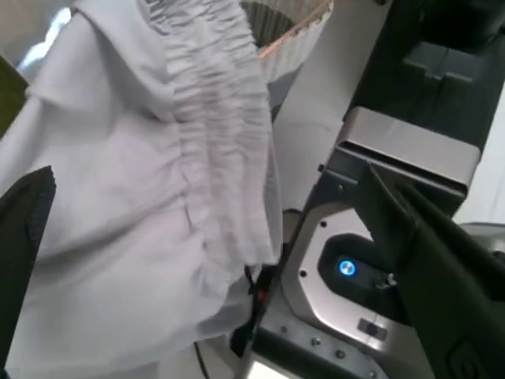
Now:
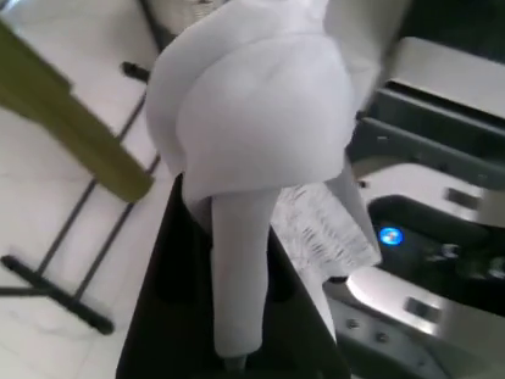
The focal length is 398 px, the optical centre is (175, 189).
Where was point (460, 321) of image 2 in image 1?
[402, 339]
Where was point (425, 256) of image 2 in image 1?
[374, 284]
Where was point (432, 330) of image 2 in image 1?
[381, 347]
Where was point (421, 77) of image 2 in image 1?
[368, 138]
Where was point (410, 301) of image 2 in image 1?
[362, 321]
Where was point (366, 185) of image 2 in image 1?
[325, 225]
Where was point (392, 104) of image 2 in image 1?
[346, 159]
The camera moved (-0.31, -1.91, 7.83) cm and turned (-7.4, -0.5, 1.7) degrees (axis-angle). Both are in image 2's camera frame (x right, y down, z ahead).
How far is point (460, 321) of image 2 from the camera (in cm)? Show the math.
In image 1: (402, 339)
Lens distortion: small
Corrected for the turn = (402, 339) rotated by (7.4, 0.5, -1.7) degrees = (401, 277)
Shift in x = 401 − 460 = -59 px
Pixels from centre = 401 − 175 = 226 px
Depth = (focal length × move right − pixels from centre × move ahead) / shift = (398 × (-0.31) − 226 × 7.83) / (-59) = (-123.38 − 1769.58) / (-59) = -1892.96 / (-59) = 32.1 cm
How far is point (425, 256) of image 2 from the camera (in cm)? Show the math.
In image 1: (374, 284)
Lens distortion: small
Corrected for the turn = (374, 284) rotated by (7.4, 0.5, -1.7) degrees = (376, 225)
Shift in x = 376 − 425 = -49 px
Pixels from centre = 376 − 175 = 201 px
Depth = (focal length × move right − pixels from centre × move ahead) / shift = (398 × (-0.31) − 201 × 7.83) / (-49) = (-123.38 − 1573.83) / (-49) = -1697.21 / (-49) = 34.6 cm
